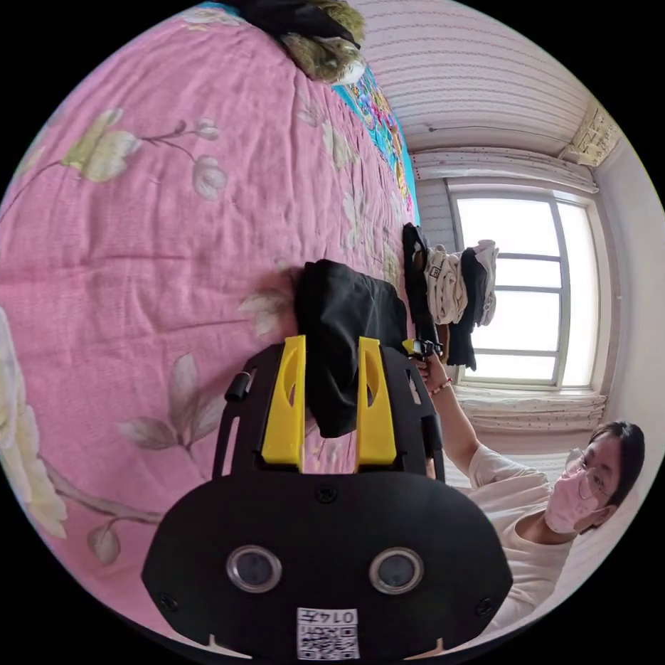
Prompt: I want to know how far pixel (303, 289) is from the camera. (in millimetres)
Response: 210 millimetres.

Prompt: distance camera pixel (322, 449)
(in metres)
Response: 0.255 metres.

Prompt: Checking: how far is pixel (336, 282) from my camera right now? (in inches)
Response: 8.4 inches.

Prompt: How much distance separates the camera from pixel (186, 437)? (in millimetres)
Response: 103 millimetres.

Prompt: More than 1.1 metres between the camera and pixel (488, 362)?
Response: Yes.

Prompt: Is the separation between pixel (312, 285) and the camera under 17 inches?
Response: Yes.

